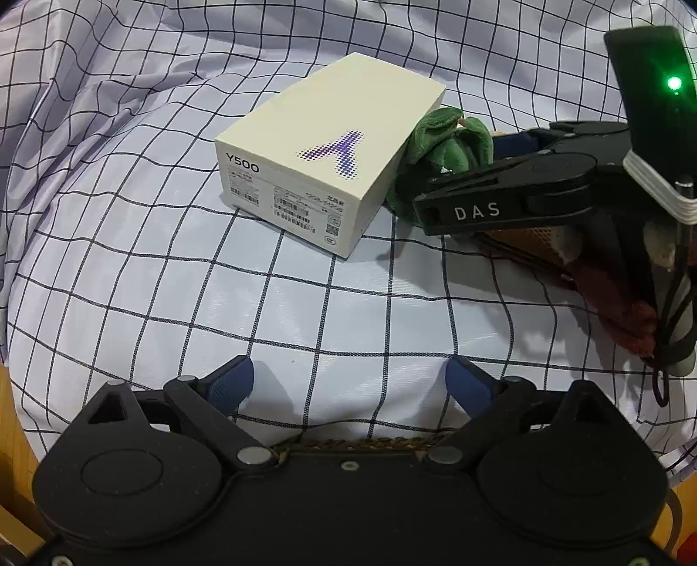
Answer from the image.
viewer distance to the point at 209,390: 98 millimetres
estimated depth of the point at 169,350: 155 millimetres
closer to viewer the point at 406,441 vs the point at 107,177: The point at 406,441
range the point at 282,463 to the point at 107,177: 263 millimetres
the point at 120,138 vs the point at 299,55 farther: The point at 299,55
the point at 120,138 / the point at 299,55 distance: 227 millimetres
